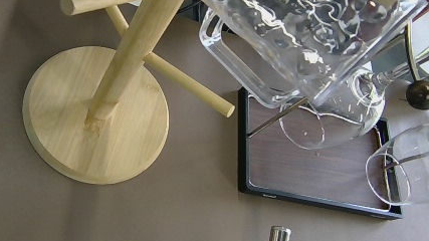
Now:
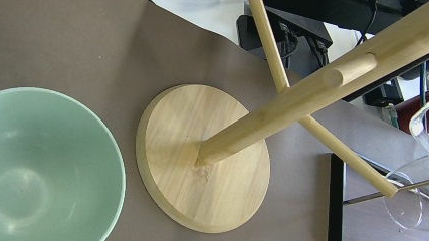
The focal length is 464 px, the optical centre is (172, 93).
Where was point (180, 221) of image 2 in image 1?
[75, 177]
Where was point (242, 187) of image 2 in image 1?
[138, 136]
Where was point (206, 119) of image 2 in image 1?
[95, 78]
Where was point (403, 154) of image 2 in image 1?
hidden
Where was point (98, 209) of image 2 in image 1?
out of view
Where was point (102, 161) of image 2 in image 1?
out of view
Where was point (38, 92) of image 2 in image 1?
out of view
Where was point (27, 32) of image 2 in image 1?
out of view
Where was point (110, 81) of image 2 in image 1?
out of view
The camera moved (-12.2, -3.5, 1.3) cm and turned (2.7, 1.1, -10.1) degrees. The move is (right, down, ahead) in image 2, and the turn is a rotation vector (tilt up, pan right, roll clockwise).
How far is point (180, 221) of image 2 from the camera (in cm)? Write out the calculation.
Same point in image 1: (75, 177)
Lens distortion: small
Corrected for the turn = (75, 177) rotated by (-2.7, -1.1, 10.1) degrees = (49, 181)
Parallax in x = 49 - 180 = -131 px
Pixels from centre = 49 - 172 = -123 px
Depth = (focal length * move right - pixels from centre * move ahead) / parallax = (464 * (-12.2) - (-123) * 1.3) / (-131) = (-5660.8 - (-159.9)) / (-131) = -5500.9 / (-131) = 42.0 cm
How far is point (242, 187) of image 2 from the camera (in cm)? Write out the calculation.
Same point in image 1: (138, 136)
Lens distortion: small
Corrected for the turn = (138, 136) rotated by (-2.7, -1.1, 10.1) degrees = (120, 151)
Parallax in x = 120 - 242 = -122 px
Pixels from centre = 120 - 172 = -52 px
Depth = (focal length * move right - pixels from centre * move ahead) / parallax = (464 * (-12.2) - (-52) * 1.3) / (-122) = (-5660.8 - (-67.6)) / (-122) = -5593.2 / (-122) = 45.8 cm
